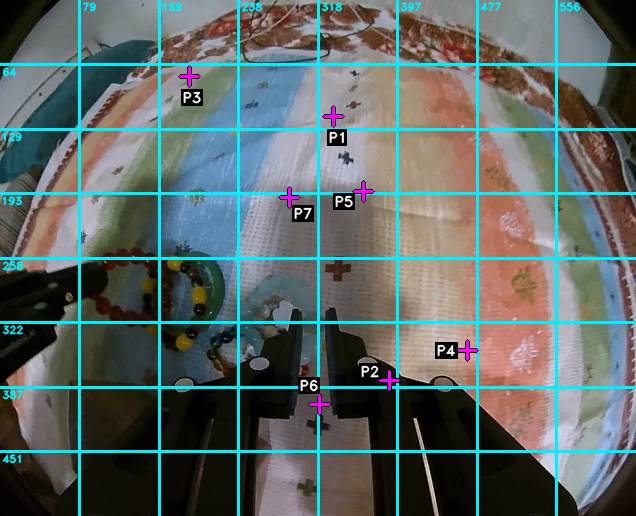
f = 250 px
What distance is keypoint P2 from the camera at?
The camera is 0.068 metres from keypoint P2.
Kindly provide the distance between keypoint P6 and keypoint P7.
Straight line: 0.169 metres.
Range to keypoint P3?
Around 0.357 metres.
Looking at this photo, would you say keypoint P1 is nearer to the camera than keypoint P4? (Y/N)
N.
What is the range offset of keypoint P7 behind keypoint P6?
Keypoint P7 is farther by 0.066 metres.
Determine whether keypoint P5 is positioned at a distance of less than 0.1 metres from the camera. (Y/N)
N.
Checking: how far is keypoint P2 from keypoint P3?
Looks like 0.596 metres.
